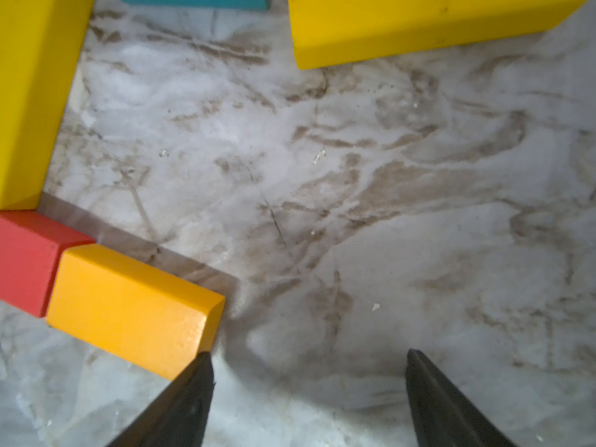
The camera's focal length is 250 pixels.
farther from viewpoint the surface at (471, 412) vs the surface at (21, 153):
The surface at (21, 153)
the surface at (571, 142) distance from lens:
8.4 centimetres
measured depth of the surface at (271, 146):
10.0 centimetres
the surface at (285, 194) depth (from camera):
10.0 centimetres
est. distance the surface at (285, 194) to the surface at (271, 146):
1.8 centimetres
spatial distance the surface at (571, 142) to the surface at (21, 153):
20.5 centimetres
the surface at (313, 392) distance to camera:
10.2 centimetres
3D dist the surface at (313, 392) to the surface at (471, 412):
5.8 centimetres
